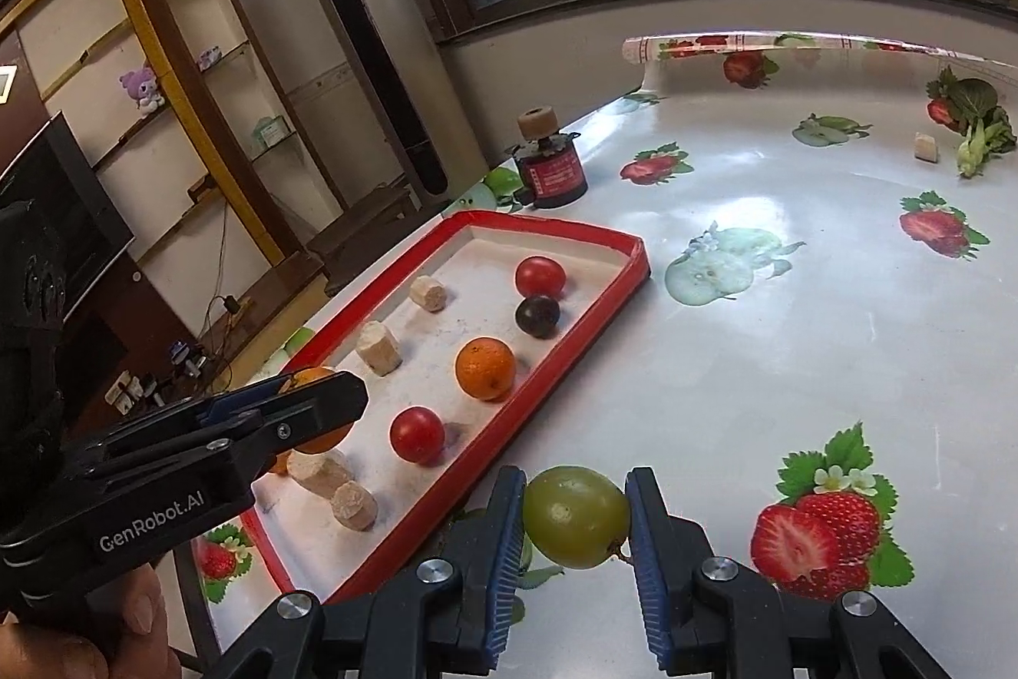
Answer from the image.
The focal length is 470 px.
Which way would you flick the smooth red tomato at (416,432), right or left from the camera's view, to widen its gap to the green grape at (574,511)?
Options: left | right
left
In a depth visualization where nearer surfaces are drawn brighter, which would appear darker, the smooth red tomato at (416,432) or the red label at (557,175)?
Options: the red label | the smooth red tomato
the red label
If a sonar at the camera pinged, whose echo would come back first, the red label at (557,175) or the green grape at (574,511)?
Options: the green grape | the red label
the green grape
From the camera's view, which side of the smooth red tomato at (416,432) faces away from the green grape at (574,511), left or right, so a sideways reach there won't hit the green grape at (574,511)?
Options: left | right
left
